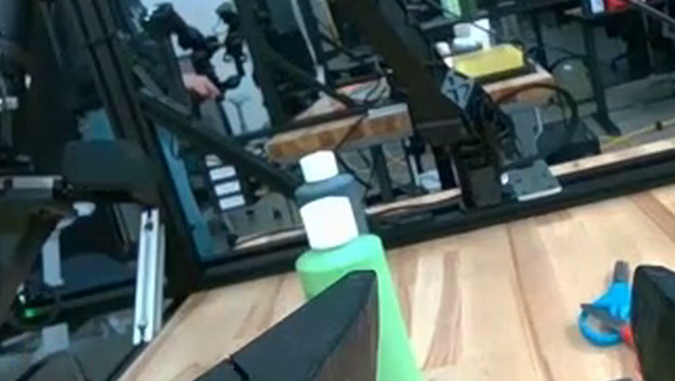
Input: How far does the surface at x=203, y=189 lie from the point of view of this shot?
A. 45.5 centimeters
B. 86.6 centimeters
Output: B
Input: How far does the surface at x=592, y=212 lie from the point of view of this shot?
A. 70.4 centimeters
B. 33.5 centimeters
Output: A
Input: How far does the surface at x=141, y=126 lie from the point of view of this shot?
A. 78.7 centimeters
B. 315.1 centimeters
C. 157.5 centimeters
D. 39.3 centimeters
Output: A
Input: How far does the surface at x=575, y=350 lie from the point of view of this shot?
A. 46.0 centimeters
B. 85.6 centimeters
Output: A
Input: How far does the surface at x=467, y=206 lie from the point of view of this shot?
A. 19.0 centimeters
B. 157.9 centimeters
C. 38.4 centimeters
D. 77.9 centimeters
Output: D
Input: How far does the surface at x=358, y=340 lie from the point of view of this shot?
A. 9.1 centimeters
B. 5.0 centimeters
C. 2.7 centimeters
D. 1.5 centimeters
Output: A
